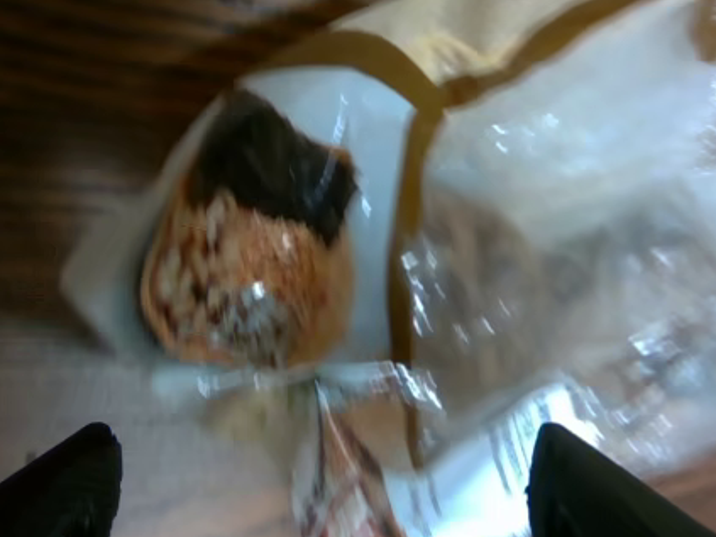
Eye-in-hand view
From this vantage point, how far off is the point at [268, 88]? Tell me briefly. Close to 7.8 cm.
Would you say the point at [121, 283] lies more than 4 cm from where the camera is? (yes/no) yes
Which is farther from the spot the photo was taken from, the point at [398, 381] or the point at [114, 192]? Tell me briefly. I'd go with the point at [398, 381].
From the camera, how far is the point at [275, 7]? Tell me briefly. 8.0 cm.
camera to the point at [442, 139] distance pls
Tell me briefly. The depth is 9.5 cm.
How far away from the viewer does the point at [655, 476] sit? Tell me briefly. I'd say 18.9 cm.
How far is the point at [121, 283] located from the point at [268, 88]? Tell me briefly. The distance is about 4.4 cm.
